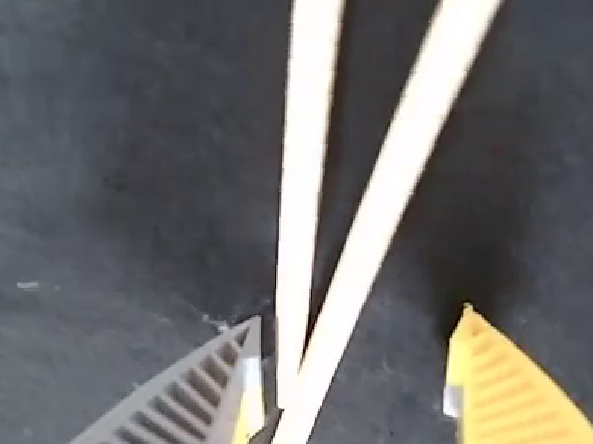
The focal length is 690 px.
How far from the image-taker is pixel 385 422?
0.134 m

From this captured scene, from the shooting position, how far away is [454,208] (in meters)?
0.115

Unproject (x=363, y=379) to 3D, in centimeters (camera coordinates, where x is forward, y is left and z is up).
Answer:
(13.0, -1.3, -3.0)

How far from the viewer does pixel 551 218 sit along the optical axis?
115 millimetres

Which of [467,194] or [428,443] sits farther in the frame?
[428,443]

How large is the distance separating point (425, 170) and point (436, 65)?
0.062ft

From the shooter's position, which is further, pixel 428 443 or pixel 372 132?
pixel 428 443

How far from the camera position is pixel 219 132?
0.370 feet

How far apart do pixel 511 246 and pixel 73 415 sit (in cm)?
9.1

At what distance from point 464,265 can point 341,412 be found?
0.127 feet

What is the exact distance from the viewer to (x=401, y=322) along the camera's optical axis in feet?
0.408

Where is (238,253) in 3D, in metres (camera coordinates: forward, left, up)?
(0.121, 0.010, -0.006)

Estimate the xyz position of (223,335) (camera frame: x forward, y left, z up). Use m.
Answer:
(0.114, 0.012, -0.019)

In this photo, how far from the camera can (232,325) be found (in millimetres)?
127

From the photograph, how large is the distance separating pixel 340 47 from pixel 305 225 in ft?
0.096

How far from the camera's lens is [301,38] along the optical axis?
0.339 feet

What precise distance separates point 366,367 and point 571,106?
0.058m

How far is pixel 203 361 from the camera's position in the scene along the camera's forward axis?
4.28 inches

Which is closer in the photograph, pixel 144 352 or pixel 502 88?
pixel 502 88

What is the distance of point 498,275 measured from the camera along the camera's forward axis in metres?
0.119
